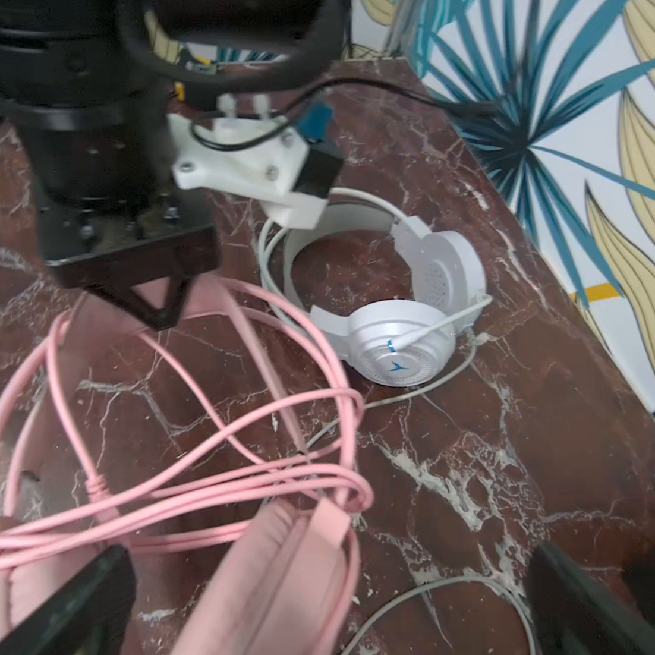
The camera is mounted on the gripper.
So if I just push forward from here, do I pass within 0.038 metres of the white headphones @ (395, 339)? No.
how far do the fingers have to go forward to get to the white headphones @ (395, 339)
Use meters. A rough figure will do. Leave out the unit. 0.21
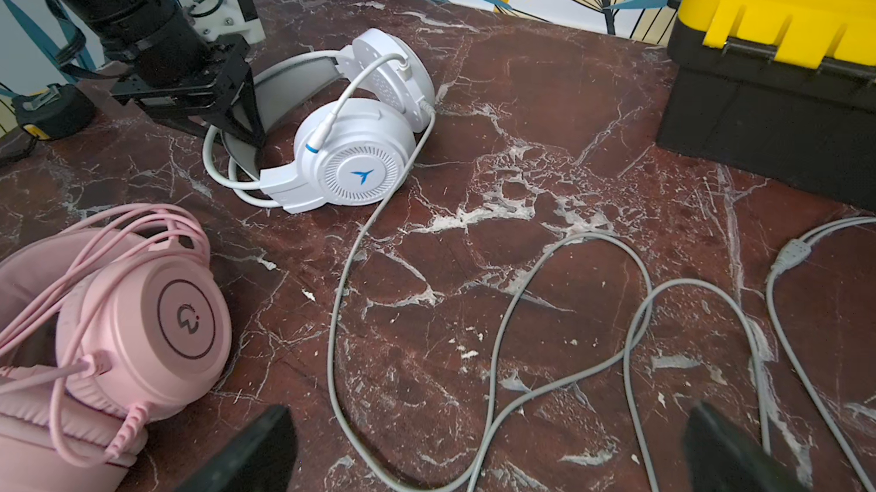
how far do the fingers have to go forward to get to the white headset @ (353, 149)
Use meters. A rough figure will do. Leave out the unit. 0.24
